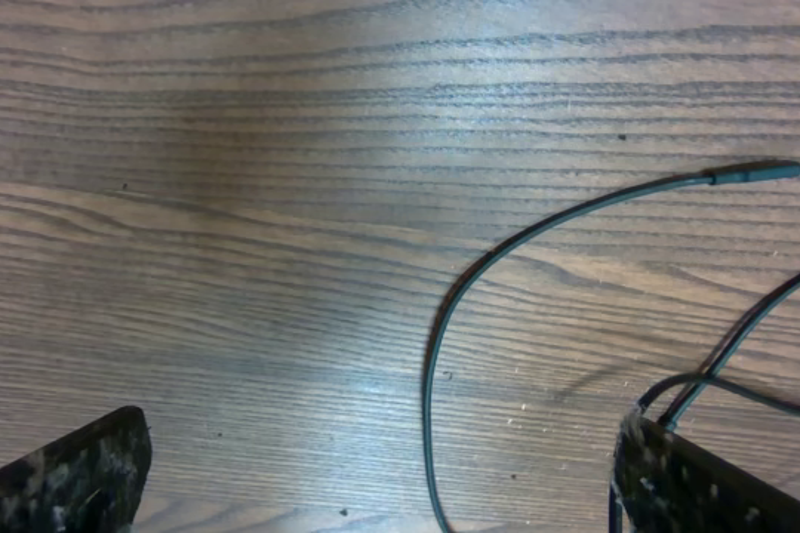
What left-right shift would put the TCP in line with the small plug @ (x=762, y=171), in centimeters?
The lateral shift required before the jaws line up with the small plug @ (x=762, y=171) is 16.3 cm to the right.
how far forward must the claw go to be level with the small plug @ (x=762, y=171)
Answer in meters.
The gripper's remaining advance to be level with the small plug @ (x=762, y=171) is 0.135 m.
